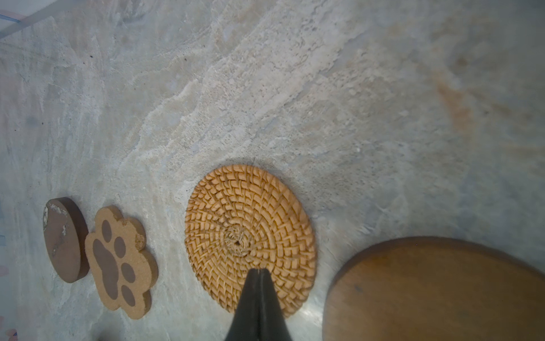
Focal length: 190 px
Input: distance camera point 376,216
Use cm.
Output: 10.3cm.
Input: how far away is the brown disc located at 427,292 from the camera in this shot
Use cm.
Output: 8.9cm.
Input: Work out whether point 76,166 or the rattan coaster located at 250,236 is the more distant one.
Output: Point 76,166.
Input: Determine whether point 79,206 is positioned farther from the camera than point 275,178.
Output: Yes.
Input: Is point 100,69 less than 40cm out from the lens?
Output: Yes.
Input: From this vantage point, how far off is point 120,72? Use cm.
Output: 18.6cm.
